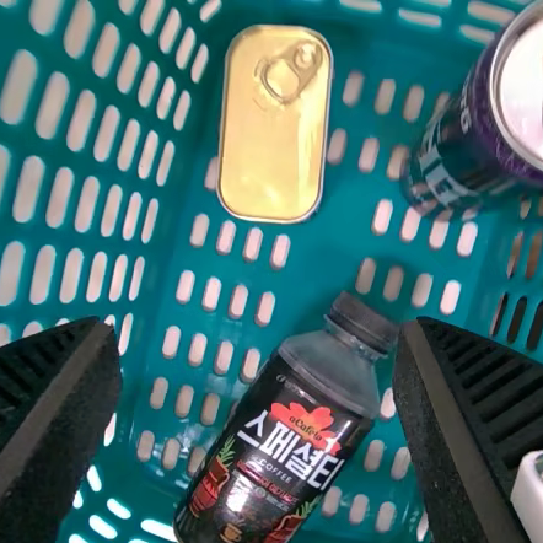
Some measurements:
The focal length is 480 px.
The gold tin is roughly 0.056 metres across.
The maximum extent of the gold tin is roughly 0.101 metres.
